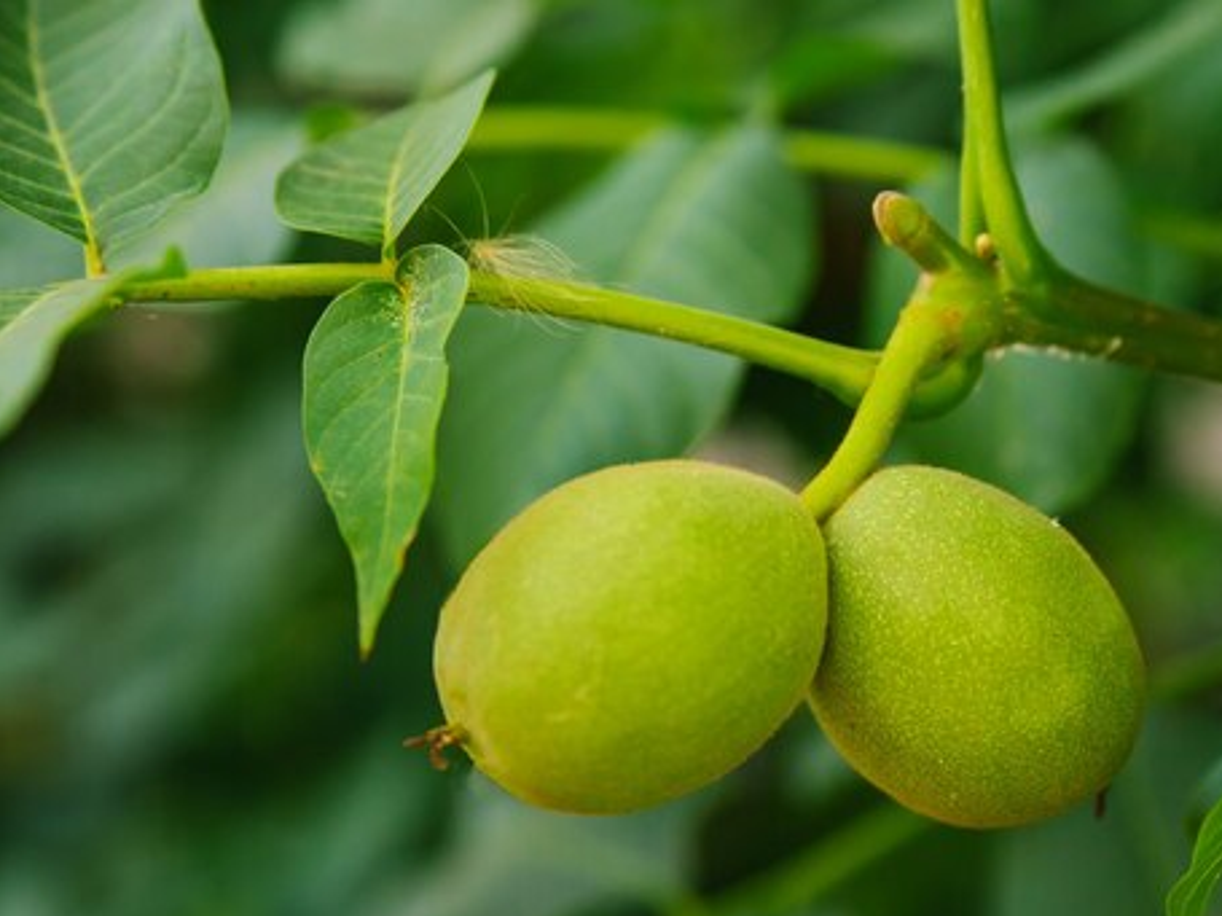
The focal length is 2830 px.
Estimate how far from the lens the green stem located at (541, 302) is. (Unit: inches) 12.6 in
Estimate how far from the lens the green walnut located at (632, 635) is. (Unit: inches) 12.0 in
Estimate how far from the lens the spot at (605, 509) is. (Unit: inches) 12.2 in
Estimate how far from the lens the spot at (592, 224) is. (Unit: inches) 17.6 in
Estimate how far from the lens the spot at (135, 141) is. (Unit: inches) 13.6 in
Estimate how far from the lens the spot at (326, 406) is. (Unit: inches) 12.3 in
